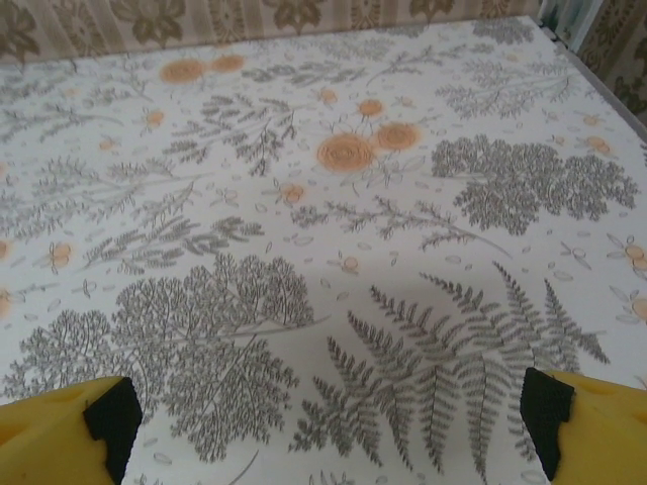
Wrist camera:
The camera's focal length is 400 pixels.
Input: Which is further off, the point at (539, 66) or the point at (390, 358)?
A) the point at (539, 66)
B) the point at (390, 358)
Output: A)
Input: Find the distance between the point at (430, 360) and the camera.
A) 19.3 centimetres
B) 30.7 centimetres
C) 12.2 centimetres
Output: A)
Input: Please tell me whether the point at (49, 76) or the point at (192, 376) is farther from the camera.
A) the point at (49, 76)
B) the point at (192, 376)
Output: A)
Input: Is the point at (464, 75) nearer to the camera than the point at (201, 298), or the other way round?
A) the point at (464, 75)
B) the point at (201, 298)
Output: B)
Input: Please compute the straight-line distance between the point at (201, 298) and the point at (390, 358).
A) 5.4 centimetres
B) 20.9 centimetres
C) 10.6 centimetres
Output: C)
